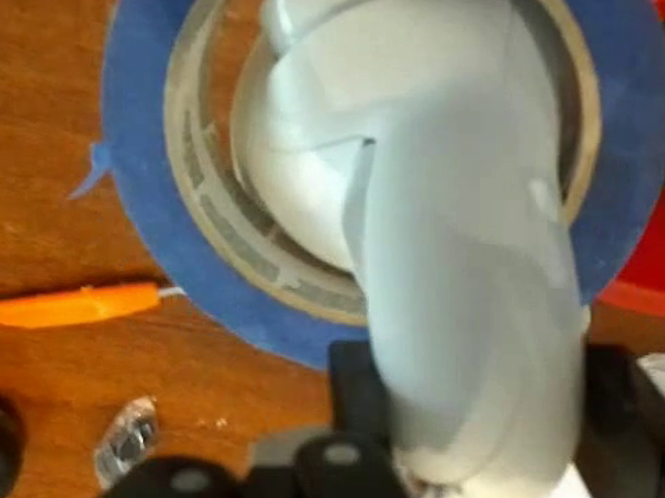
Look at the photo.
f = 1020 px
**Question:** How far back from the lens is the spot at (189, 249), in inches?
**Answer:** about 8.0 in

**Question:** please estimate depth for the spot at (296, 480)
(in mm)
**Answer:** about 120 mm

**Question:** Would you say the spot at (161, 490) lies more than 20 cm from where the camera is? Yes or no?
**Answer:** no

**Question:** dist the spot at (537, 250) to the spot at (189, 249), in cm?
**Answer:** about 7.3 cm

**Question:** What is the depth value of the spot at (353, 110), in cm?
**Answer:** about 17.9 cm

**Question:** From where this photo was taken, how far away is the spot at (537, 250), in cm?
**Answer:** about 16.3 cm

